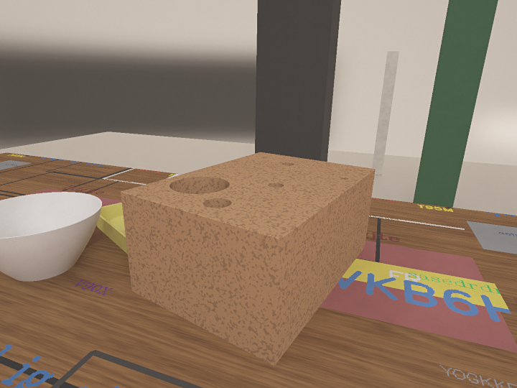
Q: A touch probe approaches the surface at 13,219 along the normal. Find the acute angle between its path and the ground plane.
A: 26 deg
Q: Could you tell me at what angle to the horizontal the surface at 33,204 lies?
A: 70 deg
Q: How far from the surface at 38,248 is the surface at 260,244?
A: 16.5cm
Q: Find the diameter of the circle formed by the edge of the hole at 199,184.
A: 4.3cm
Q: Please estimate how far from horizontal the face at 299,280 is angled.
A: 90 deg
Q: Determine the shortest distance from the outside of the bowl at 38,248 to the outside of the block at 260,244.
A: 4.1cm
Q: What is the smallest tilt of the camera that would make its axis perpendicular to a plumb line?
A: 18 deg
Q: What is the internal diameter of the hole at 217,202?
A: 1.7cm
